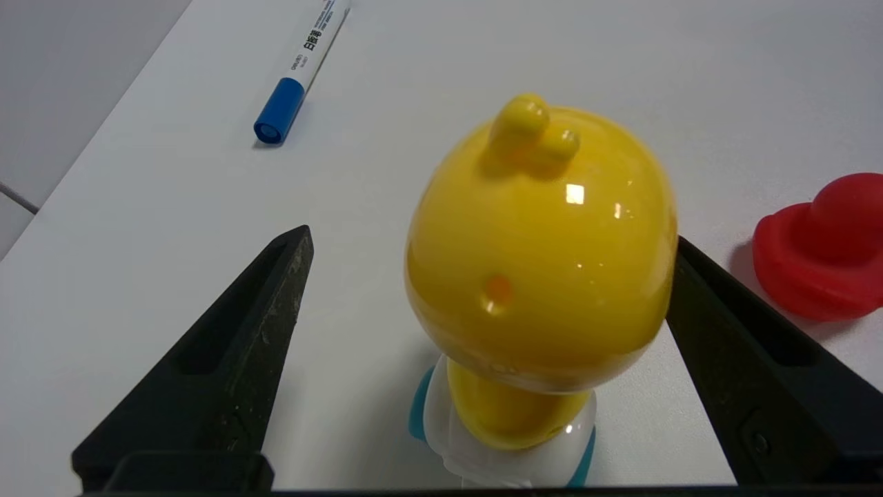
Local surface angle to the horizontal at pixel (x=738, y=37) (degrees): 0
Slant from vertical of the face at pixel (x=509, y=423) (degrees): 40
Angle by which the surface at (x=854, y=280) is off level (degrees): 9
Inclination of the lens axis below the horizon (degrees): 56
